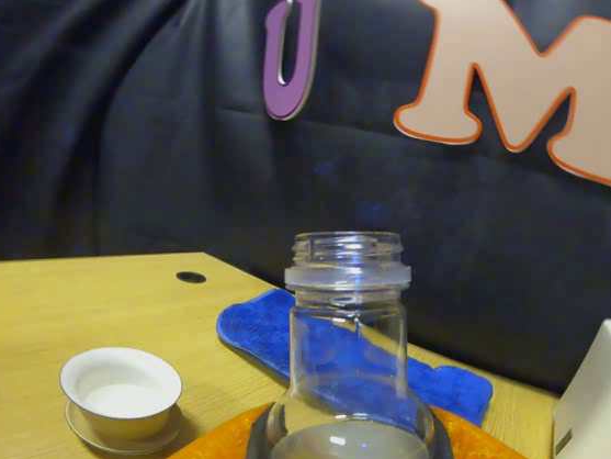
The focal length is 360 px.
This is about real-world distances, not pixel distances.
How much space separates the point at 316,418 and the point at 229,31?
2.961 ft

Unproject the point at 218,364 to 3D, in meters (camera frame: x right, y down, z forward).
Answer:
(-0.112, 0.184, 0.395)

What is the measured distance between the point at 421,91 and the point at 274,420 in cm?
56.0

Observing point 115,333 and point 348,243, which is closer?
point 348,243

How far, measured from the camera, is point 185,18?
30.48 inches

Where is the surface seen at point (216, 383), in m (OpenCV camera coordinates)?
(-0.106, 0.191, 0.350)

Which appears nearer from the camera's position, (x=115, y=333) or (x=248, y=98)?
(x=115, y=333)

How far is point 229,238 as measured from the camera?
75.6cm

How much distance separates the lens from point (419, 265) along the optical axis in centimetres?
54.0

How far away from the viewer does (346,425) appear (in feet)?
0.332

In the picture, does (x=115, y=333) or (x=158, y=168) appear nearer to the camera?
(x=115, y=333)

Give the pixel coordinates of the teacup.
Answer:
(122,391)

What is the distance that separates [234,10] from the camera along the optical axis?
2.336ft

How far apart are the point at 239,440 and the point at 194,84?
2.852ft

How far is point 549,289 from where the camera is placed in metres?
0.420

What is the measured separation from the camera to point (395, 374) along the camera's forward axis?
0.368ft

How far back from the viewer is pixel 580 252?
0.389 meters

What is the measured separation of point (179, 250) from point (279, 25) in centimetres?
61.3
